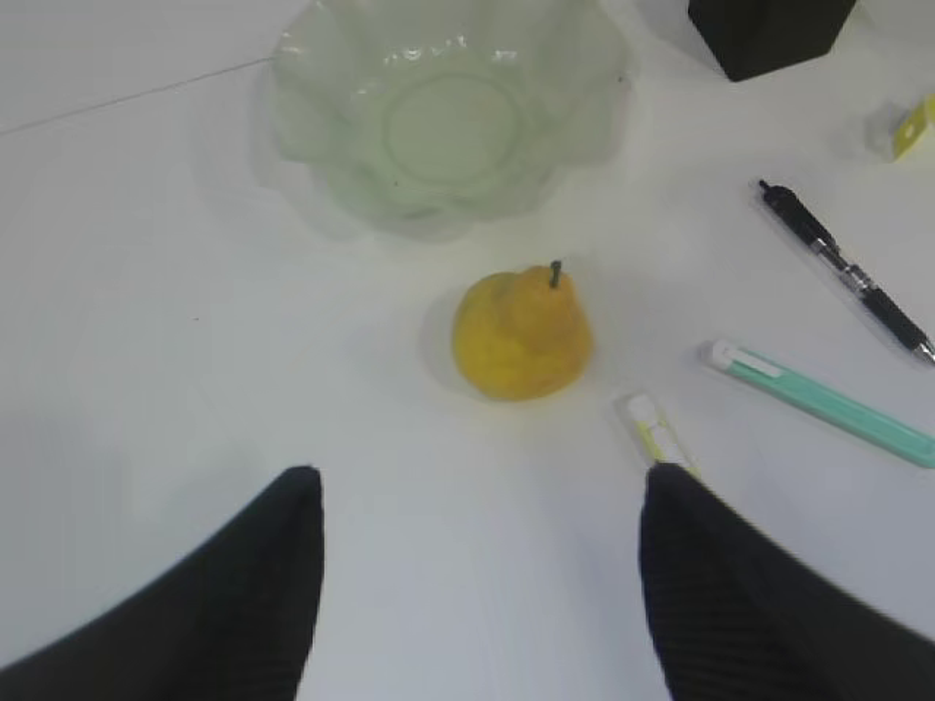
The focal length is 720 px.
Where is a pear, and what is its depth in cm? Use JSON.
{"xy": [522, 336], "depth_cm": 35.4}
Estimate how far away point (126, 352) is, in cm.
43.9
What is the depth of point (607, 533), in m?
0.38
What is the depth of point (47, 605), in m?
0.38
